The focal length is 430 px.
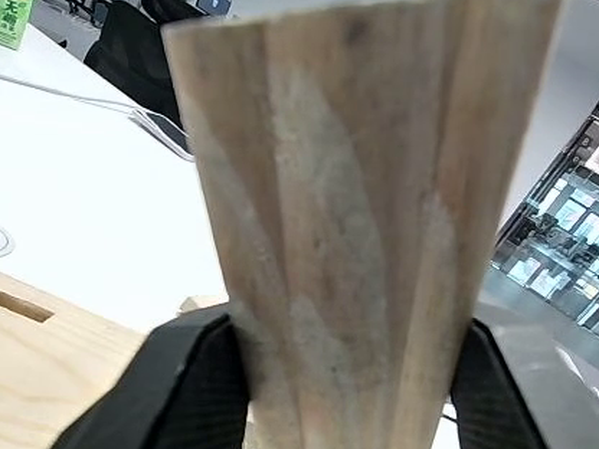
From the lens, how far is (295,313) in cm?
6.9

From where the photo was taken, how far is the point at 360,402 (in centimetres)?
7.3

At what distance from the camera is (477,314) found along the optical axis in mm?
72

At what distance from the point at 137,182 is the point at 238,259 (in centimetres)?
61.5

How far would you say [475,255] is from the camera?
64 mm

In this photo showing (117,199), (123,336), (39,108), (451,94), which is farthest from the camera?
(39,108)

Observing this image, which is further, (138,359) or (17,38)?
(17,38)

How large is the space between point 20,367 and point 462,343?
0.28 meters

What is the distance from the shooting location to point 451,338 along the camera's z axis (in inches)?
2.76

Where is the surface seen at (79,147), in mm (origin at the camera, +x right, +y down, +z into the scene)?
(-298, -102, 652)

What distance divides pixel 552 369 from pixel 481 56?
0.04 meters

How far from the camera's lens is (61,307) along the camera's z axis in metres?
0.32

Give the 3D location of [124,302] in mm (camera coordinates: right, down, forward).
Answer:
(-153, 71, 397)

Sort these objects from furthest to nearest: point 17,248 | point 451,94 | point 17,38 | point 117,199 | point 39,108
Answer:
point 17,38 → point 39,108 → point 117,199 → point 17,248 → point 451,94

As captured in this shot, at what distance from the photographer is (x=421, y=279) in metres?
0.06

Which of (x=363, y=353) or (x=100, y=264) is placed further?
(x=100, y=264)

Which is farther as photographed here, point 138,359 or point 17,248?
point 17,248

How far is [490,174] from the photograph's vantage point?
2.34 inches

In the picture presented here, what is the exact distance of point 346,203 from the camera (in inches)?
2.39

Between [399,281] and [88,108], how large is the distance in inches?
33.86

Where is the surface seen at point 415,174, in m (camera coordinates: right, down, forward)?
(0.016, -0.007, 0.058)

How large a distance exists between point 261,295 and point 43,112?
2.458 ft
